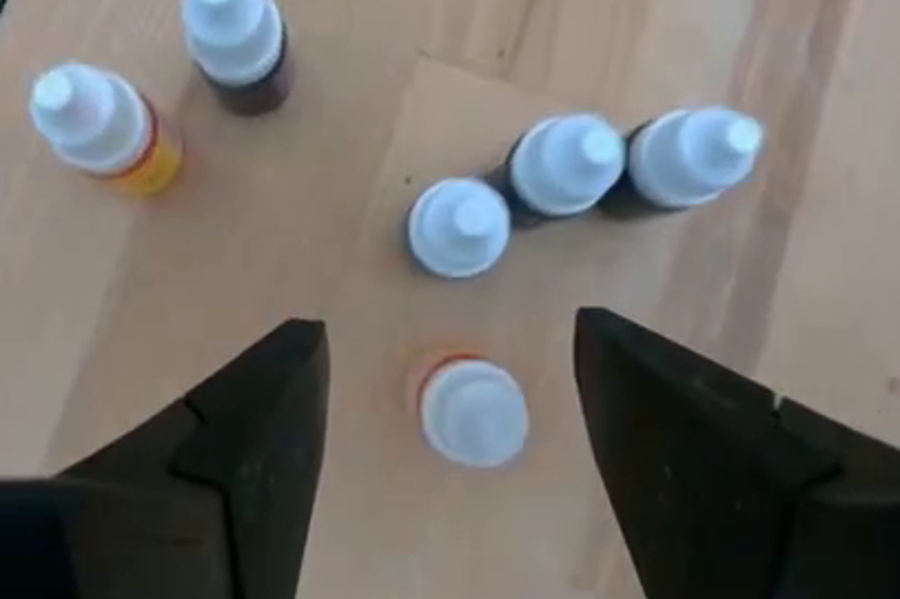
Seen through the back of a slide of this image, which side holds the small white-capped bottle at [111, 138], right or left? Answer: right
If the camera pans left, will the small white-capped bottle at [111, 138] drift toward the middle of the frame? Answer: yes
